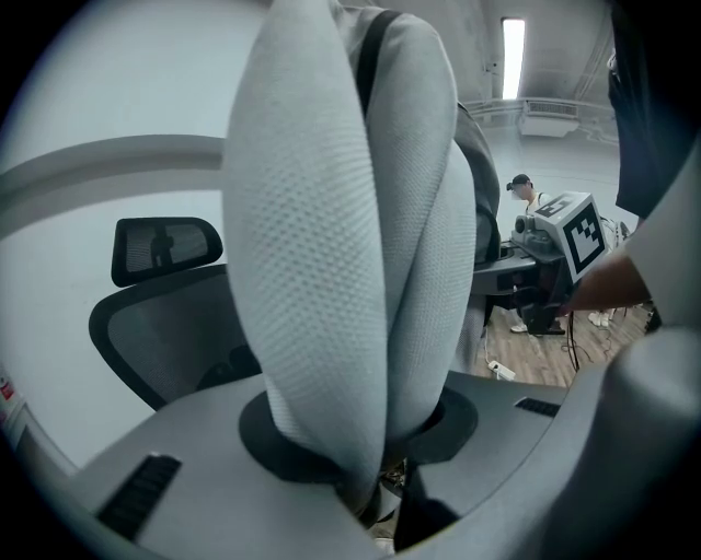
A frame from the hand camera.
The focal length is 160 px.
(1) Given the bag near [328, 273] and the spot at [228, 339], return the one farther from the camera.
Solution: The spot at [228, 339]
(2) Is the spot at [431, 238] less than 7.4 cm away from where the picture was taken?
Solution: Yep
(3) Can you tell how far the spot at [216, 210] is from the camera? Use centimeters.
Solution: Roughly 53 cm
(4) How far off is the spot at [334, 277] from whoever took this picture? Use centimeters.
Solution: Roughly 4 cm
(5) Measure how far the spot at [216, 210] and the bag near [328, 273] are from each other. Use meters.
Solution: Roughly 0.77 m
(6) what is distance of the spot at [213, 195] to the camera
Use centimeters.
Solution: Roughly 51 cm
